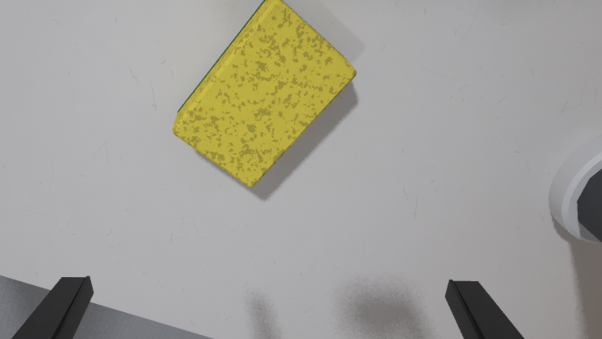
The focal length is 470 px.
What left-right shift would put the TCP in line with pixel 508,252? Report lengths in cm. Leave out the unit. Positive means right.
+19.9
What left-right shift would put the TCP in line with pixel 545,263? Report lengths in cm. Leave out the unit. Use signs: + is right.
+23.5
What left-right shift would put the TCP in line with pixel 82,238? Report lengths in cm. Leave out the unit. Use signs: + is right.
-14.2
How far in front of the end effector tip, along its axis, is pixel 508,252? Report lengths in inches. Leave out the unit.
8.2
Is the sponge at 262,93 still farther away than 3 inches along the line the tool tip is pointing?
yes
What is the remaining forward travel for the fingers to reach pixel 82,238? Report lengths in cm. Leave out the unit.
18.4
